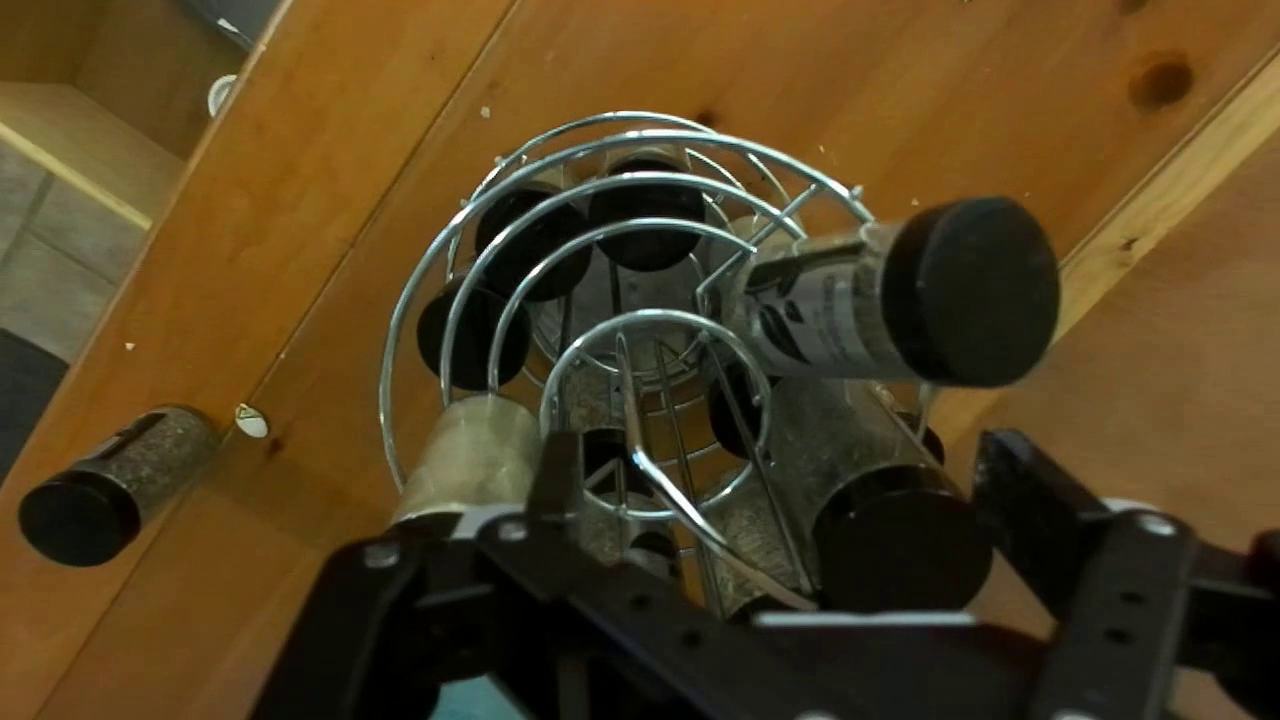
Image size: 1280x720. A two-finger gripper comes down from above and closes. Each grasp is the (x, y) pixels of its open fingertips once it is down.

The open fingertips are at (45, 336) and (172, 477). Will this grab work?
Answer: No

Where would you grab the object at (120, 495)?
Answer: [[51, 444], [169, 538]]

